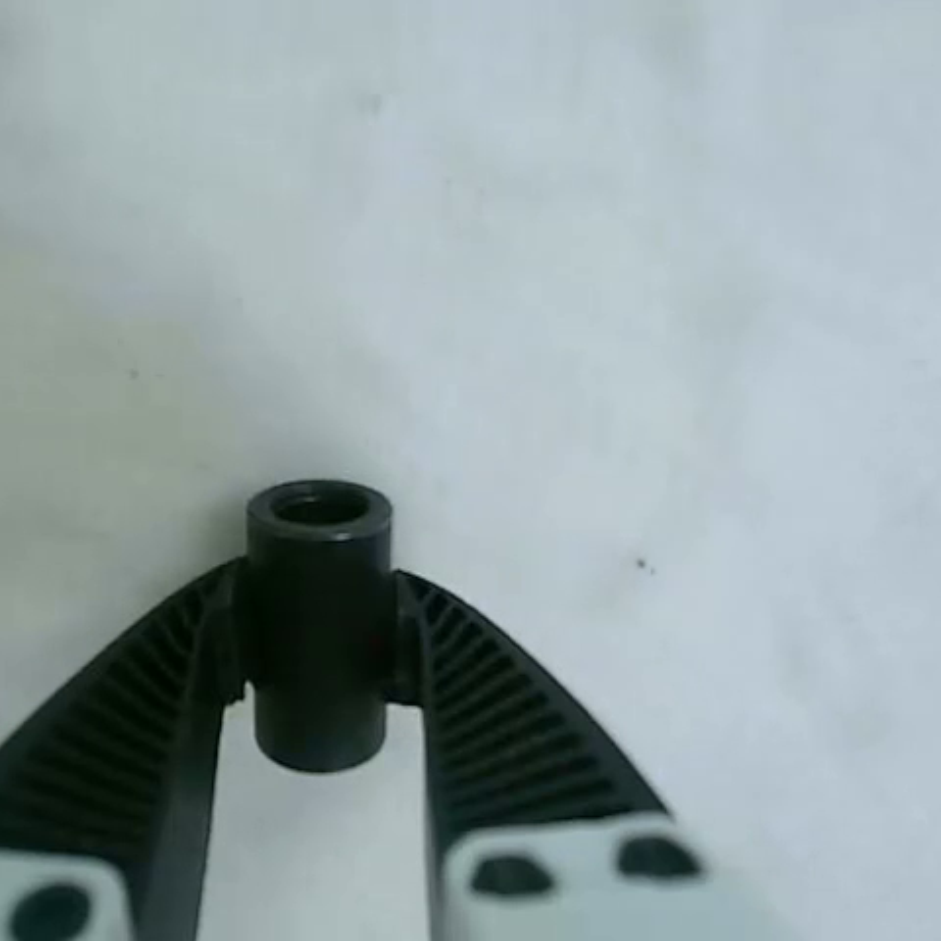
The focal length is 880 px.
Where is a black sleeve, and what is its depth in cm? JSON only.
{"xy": [320, 589], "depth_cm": 11.5}
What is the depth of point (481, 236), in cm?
12.3
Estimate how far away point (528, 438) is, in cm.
13.4
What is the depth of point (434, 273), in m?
0.124
